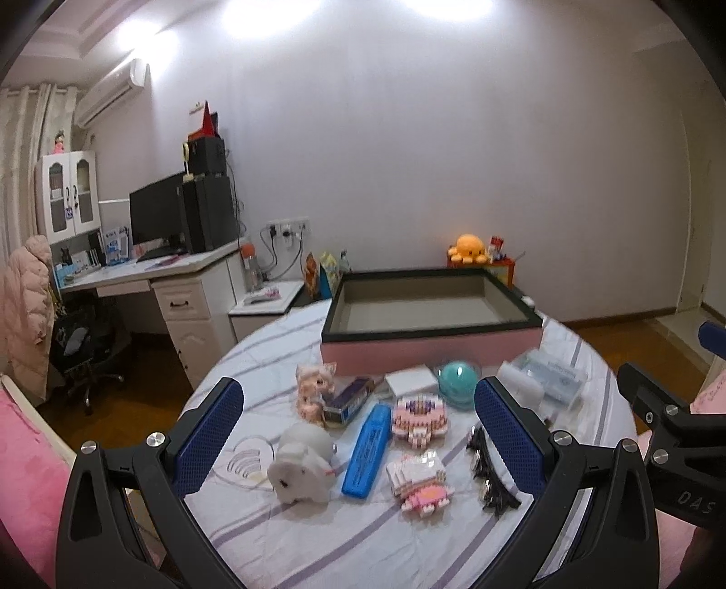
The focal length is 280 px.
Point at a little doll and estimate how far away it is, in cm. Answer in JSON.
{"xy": [316, 387], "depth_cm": 27.4}
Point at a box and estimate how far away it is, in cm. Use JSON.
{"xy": [394, 320], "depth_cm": 45.0}
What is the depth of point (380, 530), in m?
0.148
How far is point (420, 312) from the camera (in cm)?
46.6
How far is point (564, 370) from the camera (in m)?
0.235
